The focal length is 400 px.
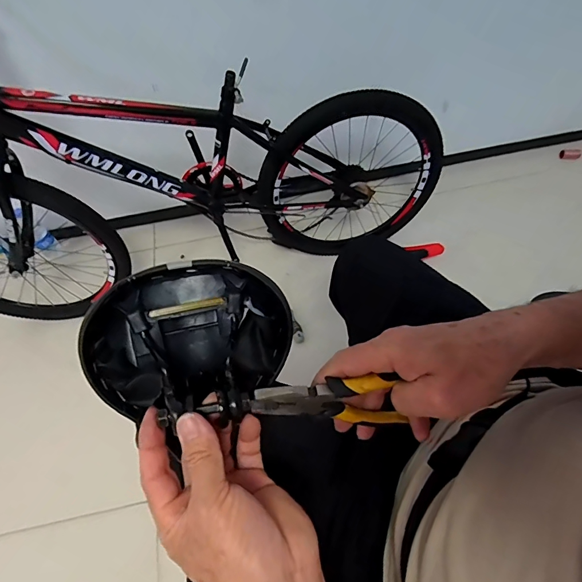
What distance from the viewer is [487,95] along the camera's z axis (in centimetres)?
120.4

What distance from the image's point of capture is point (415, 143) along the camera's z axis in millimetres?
1072

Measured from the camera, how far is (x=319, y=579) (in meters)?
0.256

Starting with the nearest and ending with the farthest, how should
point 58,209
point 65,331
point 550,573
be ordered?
point 550,573 → point 58,209 → point 65,331

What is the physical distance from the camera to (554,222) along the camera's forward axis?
121.4 cm

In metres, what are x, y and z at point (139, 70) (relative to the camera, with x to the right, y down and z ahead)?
(-0.393, -0.573, 1.042)

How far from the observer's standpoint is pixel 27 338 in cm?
120.8

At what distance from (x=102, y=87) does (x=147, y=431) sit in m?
1.086

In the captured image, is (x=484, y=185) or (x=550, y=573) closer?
(x=550, y=573)

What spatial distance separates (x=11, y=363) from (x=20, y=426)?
195 millimetres

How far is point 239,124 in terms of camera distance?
898 mm

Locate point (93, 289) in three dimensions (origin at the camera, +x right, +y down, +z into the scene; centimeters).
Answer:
(-57.9, -0.4, 117.9)

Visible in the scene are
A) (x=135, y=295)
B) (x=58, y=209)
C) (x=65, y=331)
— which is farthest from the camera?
(x=65, y=331)

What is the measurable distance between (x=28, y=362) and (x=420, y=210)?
4.303ft

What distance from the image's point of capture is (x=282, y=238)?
125.2 cm

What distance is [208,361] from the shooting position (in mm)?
352

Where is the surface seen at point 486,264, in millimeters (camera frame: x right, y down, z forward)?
(638, -87, 1313)

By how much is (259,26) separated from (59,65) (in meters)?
0.508

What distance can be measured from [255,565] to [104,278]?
1.062m

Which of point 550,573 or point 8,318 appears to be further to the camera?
point 8,318

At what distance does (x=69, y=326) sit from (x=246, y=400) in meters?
1.101

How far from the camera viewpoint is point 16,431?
43.01 inches

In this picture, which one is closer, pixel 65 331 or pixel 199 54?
pixel 199 54
